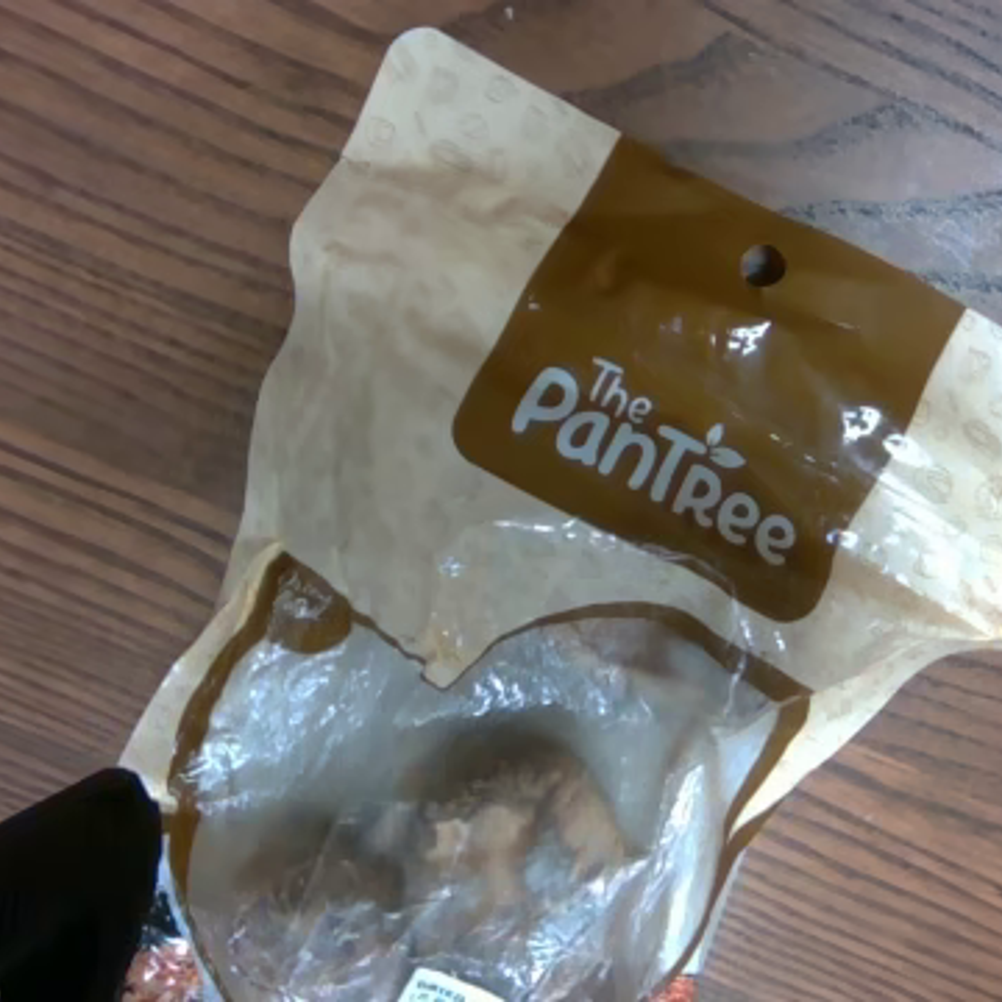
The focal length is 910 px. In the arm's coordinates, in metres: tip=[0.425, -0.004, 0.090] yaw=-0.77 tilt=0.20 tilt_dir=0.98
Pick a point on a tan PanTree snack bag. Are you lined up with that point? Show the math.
Tan PanTree snack bag: at (674, 477)
Spot straight below the gripper: (625, 597)
Gap right in the picture ≈ 0.007 m
Gap up in the picture ≈ 0.021 m
Picture right, in the arm's axes = (cos(yaw), sin(yaw)) = (cos(-0.77), sin(-0.77)) = (0.718, -0.696)
Picture up, in the arm's axes = (-sin(yaw), cos(yaw)) = (0.696, 0.718)
Move = gap right · picture right + gap up · picture up = 0.007 · (0.718, -0.696) + 0.021 · (0.696, 0.718) = (0.020, 0.010) m
New position = tip + move = (0.425, -0.004) + (0.020, 0.010) = (0.445, 0.006) m
Length of the move = √(0.020² + 0.010²) = 0.022 m
Lined up (within 0.02 m)? 0.022 ≥ 0.02, so no
